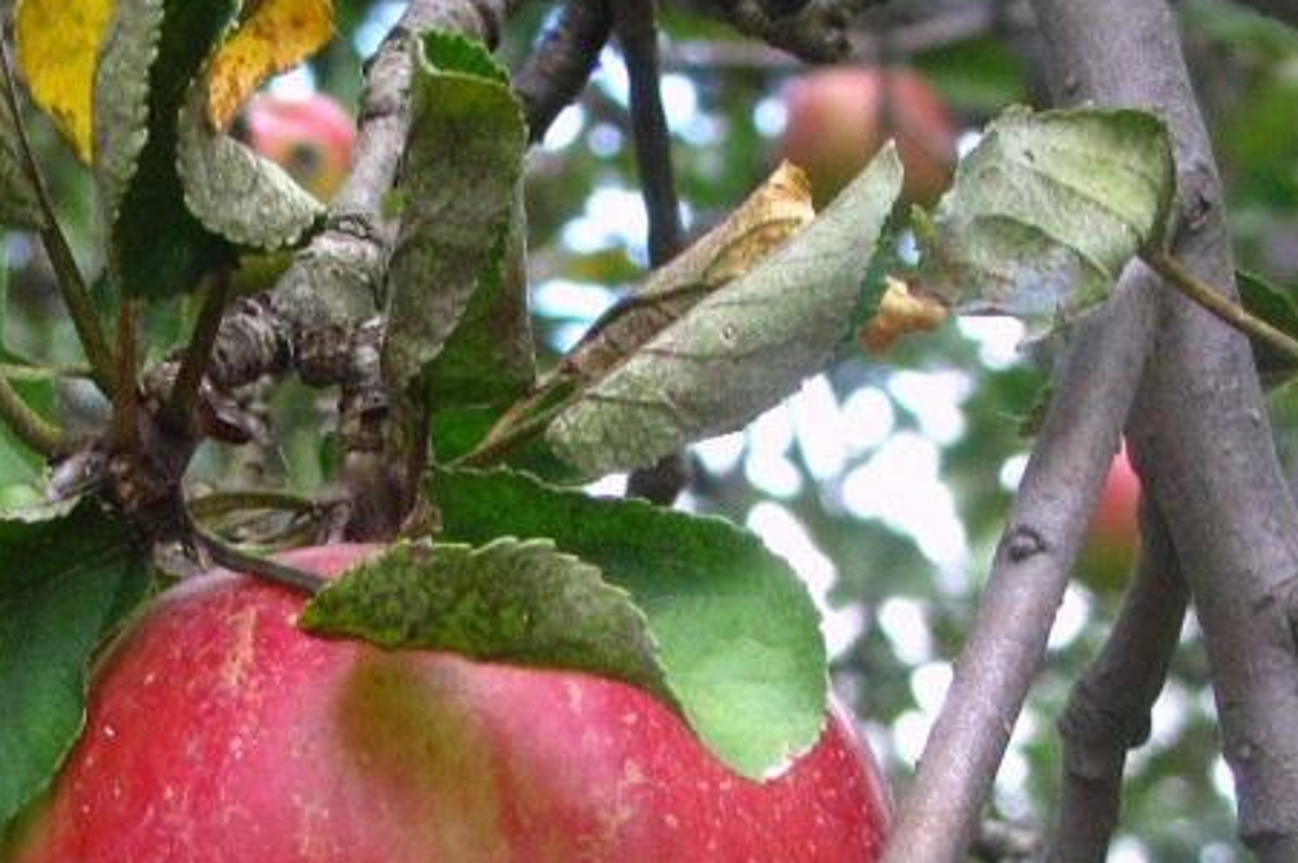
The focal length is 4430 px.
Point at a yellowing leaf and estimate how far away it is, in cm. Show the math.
Pixel: (697, 271)
Endpoints: (565, 375), (810, 182)
Span in pixels = √((810 - 565)² + (375 - 182)²) = 312 px
Actual span ≈ 2.7 cm
Depth = focal length · actual span / span in pixels = 4430 · 2.7 / 312 = 38.3 cm
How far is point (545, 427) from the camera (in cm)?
38.4
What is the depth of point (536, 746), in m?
0.38
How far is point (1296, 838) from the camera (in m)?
0.39
